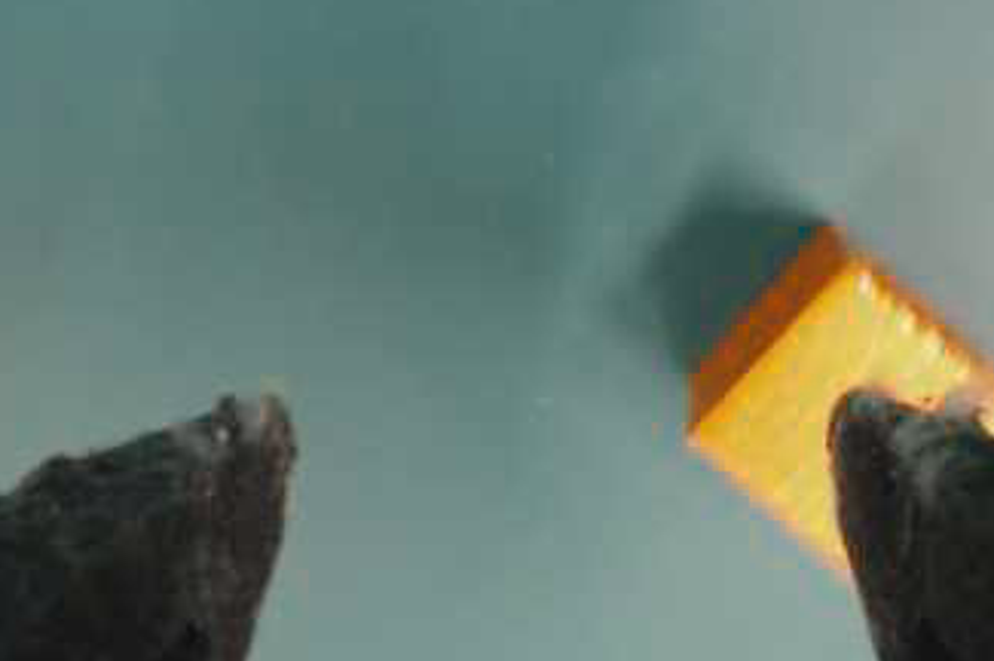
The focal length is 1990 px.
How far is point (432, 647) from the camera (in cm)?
25.0
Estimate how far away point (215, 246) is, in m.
0.23
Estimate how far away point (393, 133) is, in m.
0.23
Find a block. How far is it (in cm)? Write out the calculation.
Pixel: (818, 365)
Edge pixels: (757, 502), (931, 309)
Apparent size = sqrt((931 - 757)^2 + (502 - 309)^2) = 260 px
Physical size ≈ 2.9 cm
Distance = focal length * physical size / apparent size = 1990 * 2.9 / 260 = 22.2 cm
